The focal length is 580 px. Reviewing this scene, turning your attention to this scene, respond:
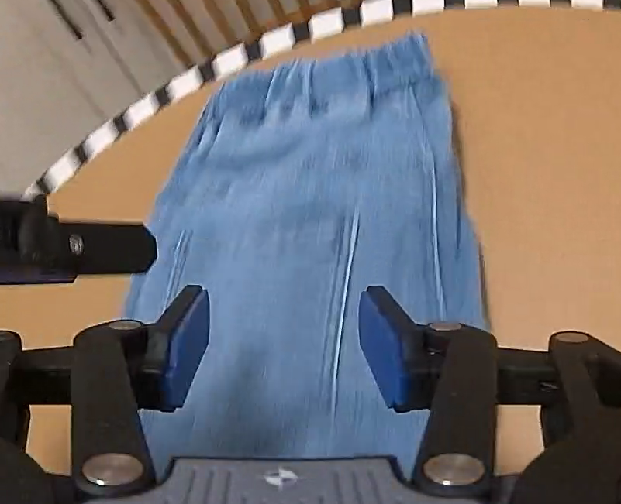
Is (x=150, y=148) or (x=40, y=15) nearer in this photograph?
(x=150, y=148)

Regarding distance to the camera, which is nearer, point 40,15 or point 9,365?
point 9,365

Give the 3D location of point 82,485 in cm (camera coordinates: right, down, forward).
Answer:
(-2.5, 2.7, 5.8)

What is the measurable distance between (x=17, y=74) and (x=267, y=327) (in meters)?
0.972

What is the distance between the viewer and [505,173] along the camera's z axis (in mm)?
307

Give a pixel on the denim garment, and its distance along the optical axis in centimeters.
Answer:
(320, 203), 32.3 centimeters

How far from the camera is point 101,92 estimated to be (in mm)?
1094

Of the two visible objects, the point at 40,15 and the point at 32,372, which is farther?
the point at 40,15

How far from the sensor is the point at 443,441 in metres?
0.067

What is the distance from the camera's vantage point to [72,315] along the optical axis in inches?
13.80

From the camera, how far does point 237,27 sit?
101.2cm

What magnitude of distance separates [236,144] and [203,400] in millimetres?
174

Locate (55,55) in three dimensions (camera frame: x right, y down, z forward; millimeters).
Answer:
(-499, -373, 1000)

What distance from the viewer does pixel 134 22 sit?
101.0 cm

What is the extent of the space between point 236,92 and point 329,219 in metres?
0.132

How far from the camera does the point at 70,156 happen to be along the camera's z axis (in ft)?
1.450

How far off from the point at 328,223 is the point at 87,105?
0.963 meters

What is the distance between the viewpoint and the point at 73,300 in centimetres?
35.7
